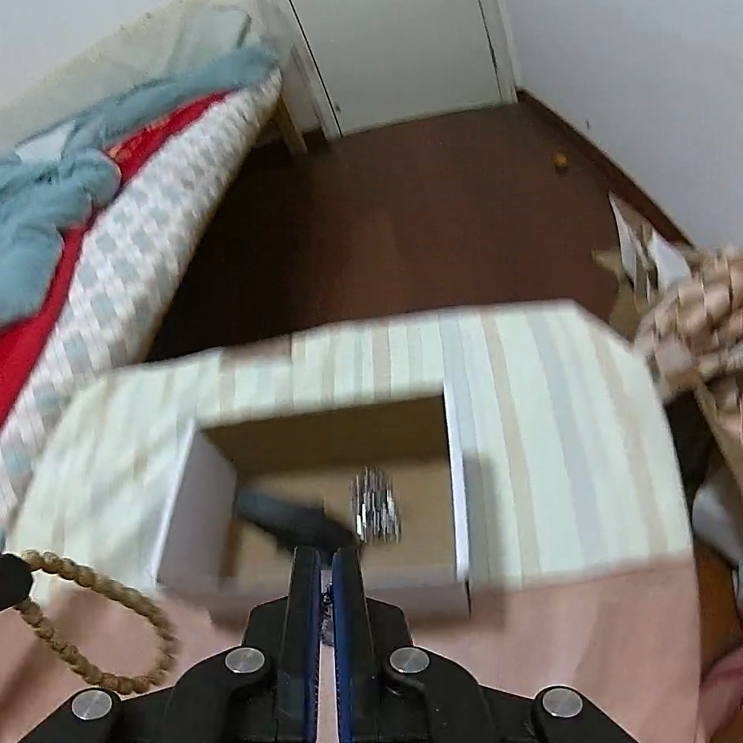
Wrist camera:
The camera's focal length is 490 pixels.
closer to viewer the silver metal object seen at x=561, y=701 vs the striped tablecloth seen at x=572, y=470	silver metal object
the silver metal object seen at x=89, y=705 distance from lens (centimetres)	6.4
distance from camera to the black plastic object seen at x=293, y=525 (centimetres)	28.7
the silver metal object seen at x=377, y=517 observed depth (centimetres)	32.3
